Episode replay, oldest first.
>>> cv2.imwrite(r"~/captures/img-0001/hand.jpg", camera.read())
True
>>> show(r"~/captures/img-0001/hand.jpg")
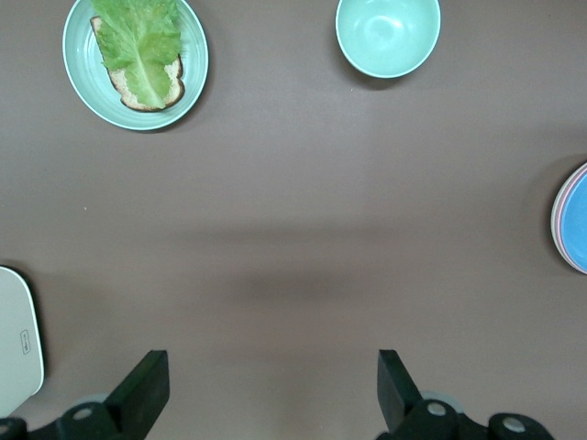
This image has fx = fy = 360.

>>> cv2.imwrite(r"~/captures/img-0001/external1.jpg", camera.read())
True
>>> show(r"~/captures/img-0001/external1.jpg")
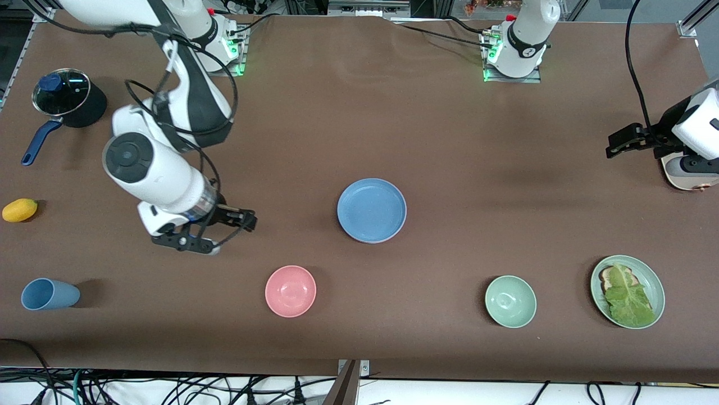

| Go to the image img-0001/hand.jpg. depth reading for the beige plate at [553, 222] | 538 mm. |
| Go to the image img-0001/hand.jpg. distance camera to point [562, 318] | 584 mm. |
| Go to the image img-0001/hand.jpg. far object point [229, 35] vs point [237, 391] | Point [237, 391]. |
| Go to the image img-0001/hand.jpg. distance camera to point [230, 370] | 605 mm. |
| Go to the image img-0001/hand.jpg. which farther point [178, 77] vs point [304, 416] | Point [304, 416]. |
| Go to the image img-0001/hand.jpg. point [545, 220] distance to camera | 553 mm. |
